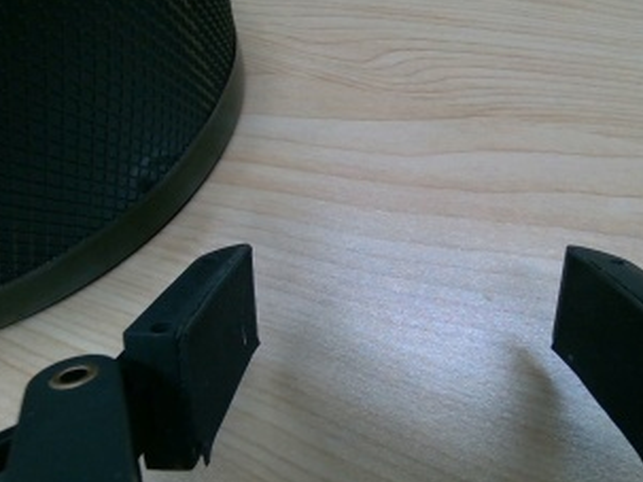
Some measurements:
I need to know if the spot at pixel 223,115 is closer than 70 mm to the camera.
no
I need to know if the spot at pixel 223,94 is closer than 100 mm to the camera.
no
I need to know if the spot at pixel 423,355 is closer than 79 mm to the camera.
no
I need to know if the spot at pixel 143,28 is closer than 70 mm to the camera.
no
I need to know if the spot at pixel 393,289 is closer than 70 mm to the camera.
no
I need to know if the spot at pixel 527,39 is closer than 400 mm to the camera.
yes
